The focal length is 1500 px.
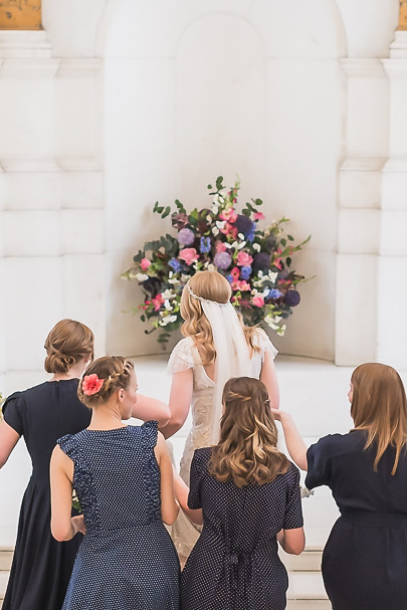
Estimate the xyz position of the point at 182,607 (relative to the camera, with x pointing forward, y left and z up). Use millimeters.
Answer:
(5196, 72, -1043)

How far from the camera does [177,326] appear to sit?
372 inches

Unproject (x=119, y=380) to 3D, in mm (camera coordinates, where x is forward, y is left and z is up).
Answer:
(4917, 276, -246)

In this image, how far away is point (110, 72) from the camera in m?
9.34

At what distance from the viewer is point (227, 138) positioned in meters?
9.90

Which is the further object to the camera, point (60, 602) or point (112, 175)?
point (112, 175)

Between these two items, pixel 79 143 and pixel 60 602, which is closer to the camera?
pixel 60 602

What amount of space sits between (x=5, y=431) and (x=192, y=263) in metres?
3.96

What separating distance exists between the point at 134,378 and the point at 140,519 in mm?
475

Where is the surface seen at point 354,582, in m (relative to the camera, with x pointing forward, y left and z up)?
(5.21, -0.52, -0.96)

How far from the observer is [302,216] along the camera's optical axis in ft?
31.5

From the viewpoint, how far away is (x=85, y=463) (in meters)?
4.94

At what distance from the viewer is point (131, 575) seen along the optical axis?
16.5 ft

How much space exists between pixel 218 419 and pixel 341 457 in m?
0.82

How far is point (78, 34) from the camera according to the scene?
894 centimetres

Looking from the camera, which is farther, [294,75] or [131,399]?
[294,75]

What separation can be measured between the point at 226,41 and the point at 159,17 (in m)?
0.47

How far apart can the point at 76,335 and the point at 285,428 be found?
831 millimetres

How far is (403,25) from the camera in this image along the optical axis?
883 centimetres

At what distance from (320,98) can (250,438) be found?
187 inches

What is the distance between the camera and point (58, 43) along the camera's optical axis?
8.95 m
